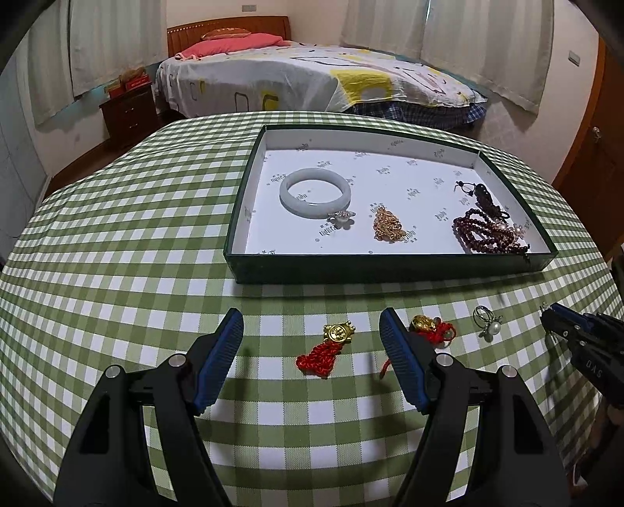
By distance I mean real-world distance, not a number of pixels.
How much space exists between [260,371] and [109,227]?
0.23 metres

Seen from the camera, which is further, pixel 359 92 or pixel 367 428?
pixel 359 92

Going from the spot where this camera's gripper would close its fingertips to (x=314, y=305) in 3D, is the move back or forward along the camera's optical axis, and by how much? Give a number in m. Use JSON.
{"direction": "forward", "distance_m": 0.031}

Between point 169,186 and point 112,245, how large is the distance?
3.92 inches

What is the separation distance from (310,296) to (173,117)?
2289mm

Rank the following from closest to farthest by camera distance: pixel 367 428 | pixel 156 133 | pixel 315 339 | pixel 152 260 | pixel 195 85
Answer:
1. pixel 367 428
2. pixel 315 339
3. pixel 152 260
4. pixel 156 133
5. pixel 195 85

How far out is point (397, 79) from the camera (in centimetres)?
53.7

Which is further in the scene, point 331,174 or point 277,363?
point 331,174

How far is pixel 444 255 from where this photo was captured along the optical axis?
0.15 metres

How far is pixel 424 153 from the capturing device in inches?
11.87

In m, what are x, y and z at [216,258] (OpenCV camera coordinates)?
(-0.077, 0.005, 0.181)

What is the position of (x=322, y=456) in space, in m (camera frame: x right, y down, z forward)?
(0.006, 0.115, 0.098)

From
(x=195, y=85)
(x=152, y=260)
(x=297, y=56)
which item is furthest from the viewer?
(x=195, y=85)

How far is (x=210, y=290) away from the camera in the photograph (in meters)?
0.16

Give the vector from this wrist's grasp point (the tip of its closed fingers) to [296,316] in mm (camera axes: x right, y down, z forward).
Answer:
(-10, 8, 25)

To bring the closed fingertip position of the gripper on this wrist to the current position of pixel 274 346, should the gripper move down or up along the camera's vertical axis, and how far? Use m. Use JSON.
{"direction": "down", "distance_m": 0.024}

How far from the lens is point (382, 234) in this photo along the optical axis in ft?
0.66

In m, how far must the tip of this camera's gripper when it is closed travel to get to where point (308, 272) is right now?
0.03

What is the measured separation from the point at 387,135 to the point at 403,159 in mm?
40

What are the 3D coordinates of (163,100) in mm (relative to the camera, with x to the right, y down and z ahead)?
(-1359, -1379, 1556)

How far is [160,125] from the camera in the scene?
5.270ft

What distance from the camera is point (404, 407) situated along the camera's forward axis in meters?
0.12

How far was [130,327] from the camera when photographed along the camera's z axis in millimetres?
136

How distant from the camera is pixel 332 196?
23.5 cm

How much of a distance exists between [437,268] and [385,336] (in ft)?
0.28

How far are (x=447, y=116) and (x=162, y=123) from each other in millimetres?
2177
